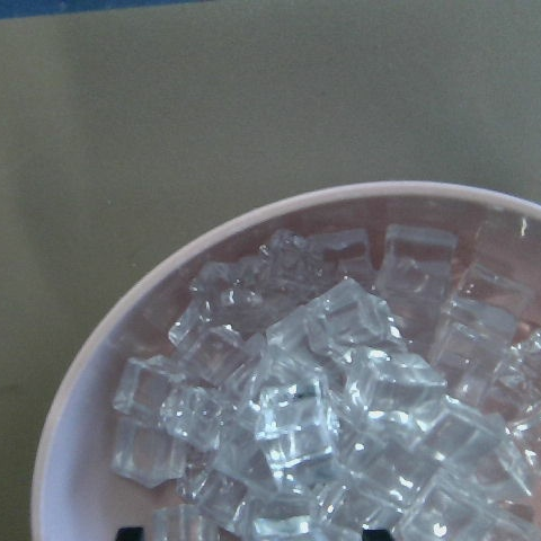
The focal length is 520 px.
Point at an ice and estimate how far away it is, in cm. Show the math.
Location: (150, 457)
Edge pixels: (115, 443), (182, 470)
Size in pixels = √((182 - 115)² + (470 - 443)²) = 72 px
Actual size ≈ 2.8 cm
Distance = focal length × actual size / size in pixels = 520 × 2.8 / 72 = 20.2 cm
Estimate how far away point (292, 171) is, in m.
0.228
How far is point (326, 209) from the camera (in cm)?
13.7
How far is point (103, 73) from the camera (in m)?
0.225
